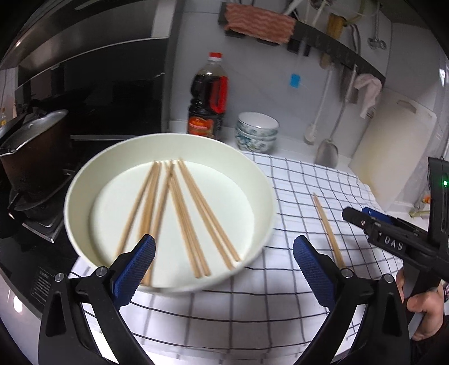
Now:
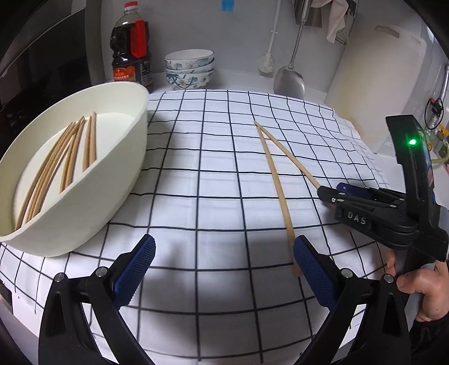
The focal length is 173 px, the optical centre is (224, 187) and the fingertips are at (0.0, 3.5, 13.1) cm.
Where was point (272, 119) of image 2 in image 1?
[318, 188]
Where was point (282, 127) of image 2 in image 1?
[325, 195]
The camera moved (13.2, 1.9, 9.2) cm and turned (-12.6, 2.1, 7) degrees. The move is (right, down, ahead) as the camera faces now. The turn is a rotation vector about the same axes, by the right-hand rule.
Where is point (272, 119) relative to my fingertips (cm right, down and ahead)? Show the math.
Match in image 1: (318, 188)
Lens distortion: too large to triangulate
Depth by eye ≈ 31.6 cm
Right of the camera ≈ 9.6 cm
Down from the camera ≈ -13.6 cm
Offset = (right, down, depth) − fingertips = (9.6, -13.6, 31.6) − (0.0, 3.5, 13.1) = (9.6, -17.1, 18.5) cm
Between the fingers? no
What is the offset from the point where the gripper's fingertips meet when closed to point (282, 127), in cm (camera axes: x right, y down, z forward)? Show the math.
Match in image 1: (325, 195)
Lens distortion: too large to triangulate
Depth by eye ≈ 30.2 cm
Right of the camera ≈ 11.0 cm
Down from the camera ≈ -11.6 cm
Offset = (right, down, depth) − fingertips = (11.0, -11.6, 30.2) − (0.0, 3.5, 13.1) = (11.0, -15.1, 17.1) cm
Between the fingers? no
